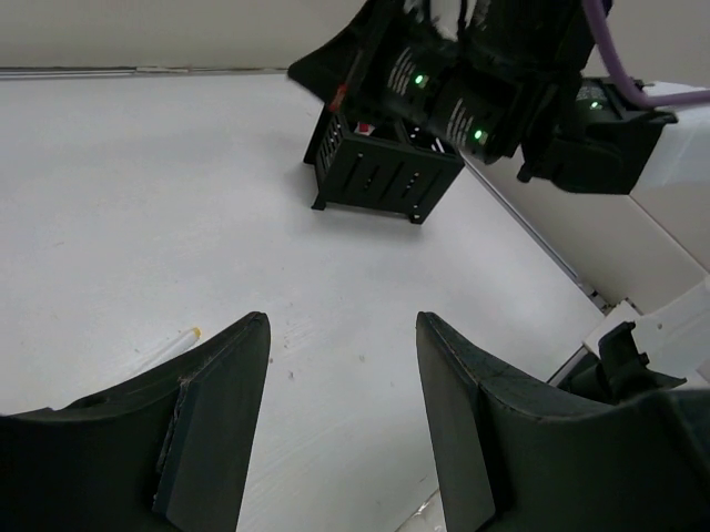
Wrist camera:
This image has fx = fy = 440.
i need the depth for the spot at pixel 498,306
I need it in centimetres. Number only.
66.0

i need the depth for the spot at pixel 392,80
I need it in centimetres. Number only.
31.0

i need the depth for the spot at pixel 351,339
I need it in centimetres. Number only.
52.0

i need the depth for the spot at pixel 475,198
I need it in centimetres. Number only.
81.5

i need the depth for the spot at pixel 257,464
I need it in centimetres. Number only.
39.8

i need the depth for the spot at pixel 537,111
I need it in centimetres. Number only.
27.7

